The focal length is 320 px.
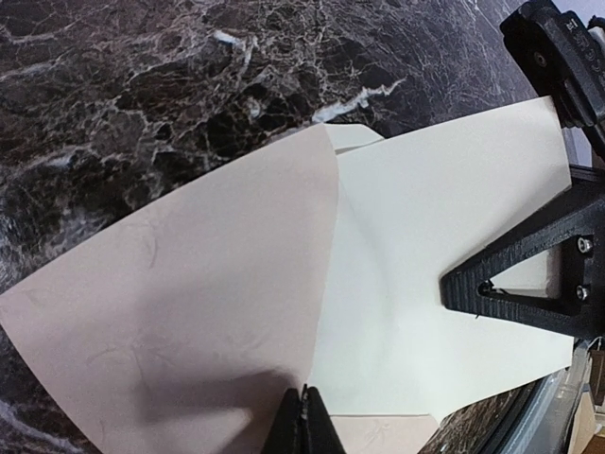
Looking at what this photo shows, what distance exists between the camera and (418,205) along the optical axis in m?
0.119

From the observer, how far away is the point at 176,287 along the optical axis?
7.9cm

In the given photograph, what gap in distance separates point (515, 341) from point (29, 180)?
0.634 feet

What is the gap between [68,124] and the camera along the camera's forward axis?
66mm

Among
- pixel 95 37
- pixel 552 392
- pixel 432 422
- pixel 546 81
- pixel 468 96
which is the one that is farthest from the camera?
pixel 552 392

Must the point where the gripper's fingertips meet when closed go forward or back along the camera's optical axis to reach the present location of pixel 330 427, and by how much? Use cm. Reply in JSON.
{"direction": "back", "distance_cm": 2.4}

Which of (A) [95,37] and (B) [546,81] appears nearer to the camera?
(A) [95,37]

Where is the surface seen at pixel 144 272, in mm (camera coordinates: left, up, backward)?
(38, -11, -75)

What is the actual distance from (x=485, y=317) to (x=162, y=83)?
0.153m

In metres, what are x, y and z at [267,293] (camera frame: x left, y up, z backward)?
(0.008, -0.019, -0.093)

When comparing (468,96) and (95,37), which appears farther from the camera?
(468,96)

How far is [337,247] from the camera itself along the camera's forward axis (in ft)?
0.348

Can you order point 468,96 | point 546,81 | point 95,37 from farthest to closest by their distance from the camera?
point 468,96 → point 546,81 → point 95,37

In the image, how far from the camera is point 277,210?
96 mm

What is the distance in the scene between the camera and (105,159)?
0.234ft

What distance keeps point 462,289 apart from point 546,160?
6.5 cm

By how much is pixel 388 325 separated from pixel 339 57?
107 millimetres

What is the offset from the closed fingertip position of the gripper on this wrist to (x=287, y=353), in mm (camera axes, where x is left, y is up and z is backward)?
(5, 16, -2)

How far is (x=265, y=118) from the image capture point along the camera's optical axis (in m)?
0.096

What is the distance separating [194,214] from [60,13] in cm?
7.4

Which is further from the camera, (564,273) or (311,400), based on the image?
(564,273)

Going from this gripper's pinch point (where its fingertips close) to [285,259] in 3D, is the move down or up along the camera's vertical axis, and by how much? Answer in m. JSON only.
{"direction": "up", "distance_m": 0.045}

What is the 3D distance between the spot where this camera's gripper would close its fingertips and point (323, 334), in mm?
23

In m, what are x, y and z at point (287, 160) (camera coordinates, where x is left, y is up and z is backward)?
(0.002, 0.021, -0.099)

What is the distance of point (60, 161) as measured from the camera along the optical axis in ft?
0.213

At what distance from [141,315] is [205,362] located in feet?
0.072

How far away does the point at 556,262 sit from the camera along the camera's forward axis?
110 mm
